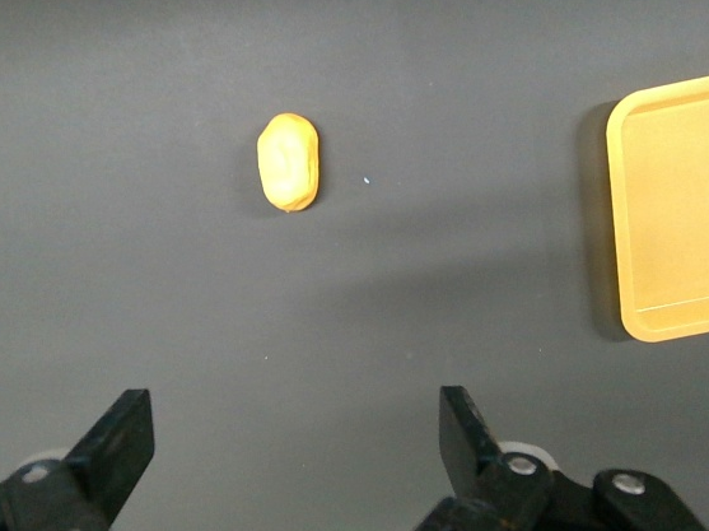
Work out how far left or right the potato at (x=290, y=162) is from the claw. Reply in plain English. Answer: 25 millimetres left to line up with the potato at (x=290, y=162).
Estimate how much forward motion is left before the fingertips come level with the potato at (x=290, y=162). Reply in plain English. Answer: Still 299 millimetres.
